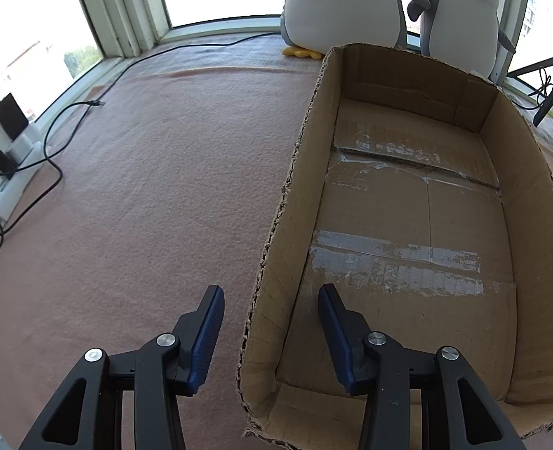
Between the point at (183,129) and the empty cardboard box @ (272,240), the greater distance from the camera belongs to the point at (183,129).
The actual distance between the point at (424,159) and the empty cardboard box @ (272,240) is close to 16.1 cm.
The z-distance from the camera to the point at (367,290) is 13.0 cm.
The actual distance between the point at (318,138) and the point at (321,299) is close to 8.8 cm.
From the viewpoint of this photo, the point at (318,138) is 13.9 cm away.
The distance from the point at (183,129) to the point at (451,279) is 25.3 cm.
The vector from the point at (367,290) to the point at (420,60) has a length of 20.2 cm.
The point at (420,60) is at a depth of 16.6 cm.
